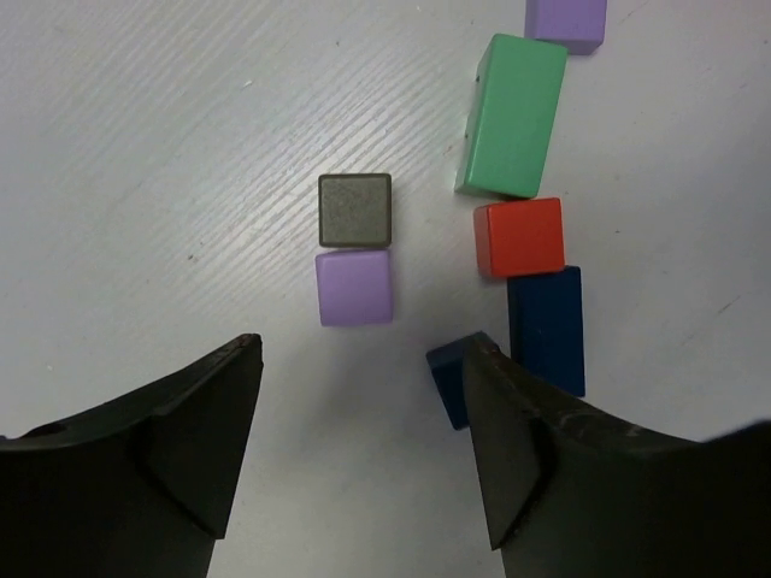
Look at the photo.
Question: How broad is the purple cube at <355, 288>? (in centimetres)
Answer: approximately 3.0 cm

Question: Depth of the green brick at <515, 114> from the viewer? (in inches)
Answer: approximately 7.2 in

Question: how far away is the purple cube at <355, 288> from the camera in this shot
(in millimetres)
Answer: approximately 193 mm

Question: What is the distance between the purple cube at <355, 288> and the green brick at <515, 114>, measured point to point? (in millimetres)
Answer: approximately 92 mm

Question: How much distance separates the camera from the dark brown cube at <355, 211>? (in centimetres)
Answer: approximately 18.9 cm

